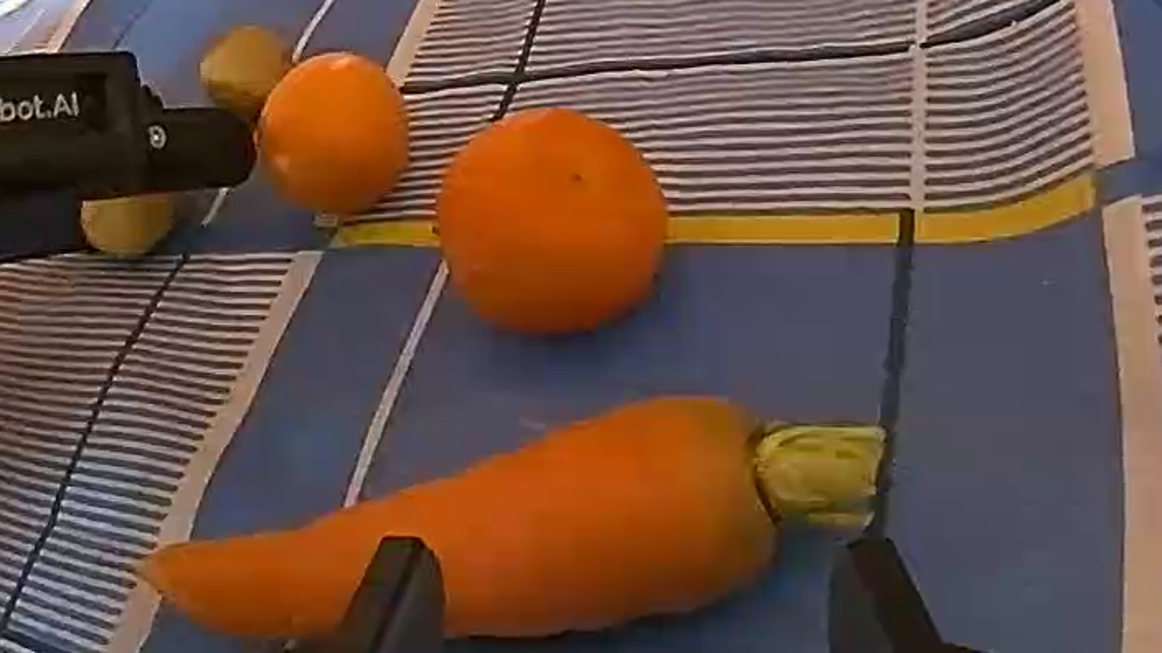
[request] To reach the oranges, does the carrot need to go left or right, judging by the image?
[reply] Left
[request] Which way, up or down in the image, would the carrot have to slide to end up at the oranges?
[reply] Up
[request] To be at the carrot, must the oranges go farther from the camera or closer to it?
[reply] Closer
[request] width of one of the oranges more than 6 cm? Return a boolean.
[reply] False
